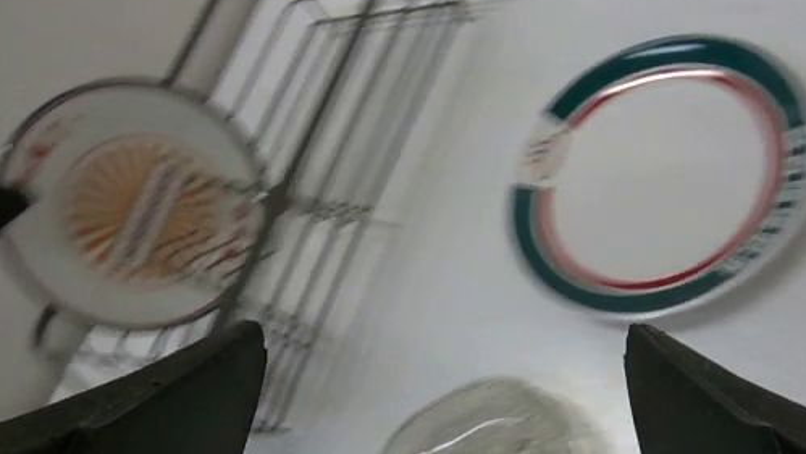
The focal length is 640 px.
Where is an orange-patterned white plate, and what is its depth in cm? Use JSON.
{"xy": [141, 227], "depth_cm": 49.9}
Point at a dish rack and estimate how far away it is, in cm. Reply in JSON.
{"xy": [340, 146], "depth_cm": 56.2}
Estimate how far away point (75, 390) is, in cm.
68.1
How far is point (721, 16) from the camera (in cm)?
38.6
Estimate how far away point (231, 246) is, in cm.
53.9
